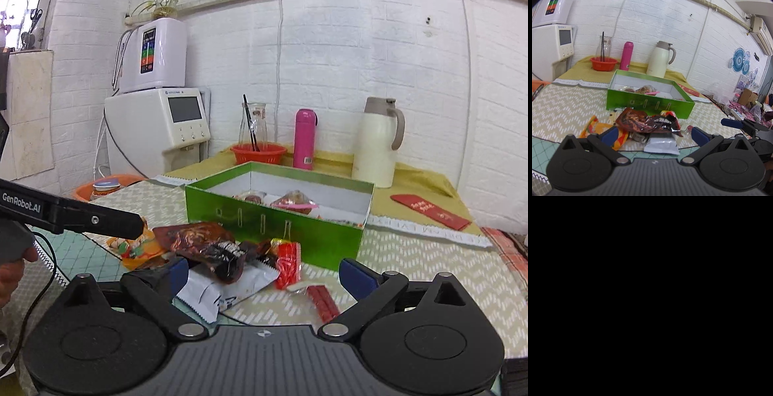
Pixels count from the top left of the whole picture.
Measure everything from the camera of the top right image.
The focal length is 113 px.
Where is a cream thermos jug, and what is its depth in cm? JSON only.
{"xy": [660, 60], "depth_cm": 70.4}
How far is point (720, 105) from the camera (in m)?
0.884
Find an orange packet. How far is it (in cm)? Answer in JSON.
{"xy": [596, 128], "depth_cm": 20.3}
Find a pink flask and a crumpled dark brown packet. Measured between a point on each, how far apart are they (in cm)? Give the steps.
Pink flask: at (626, 56), depth ≈ 65.7 cm
Crumpled dark brown packet: at (646, 122), depth ≈ 25.2 cm
Difference in the image plane ≈ 36.8 cm
Depth difference = 65.7 - 25.2 = 40.5 cm
Total distance = sqrt(difference in the image plane^2 + depth difference^2) = sqrt(36.8^2 + 40.5^2) = 54.7 cm
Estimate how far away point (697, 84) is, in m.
1.031
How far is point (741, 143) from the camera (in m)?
0.068
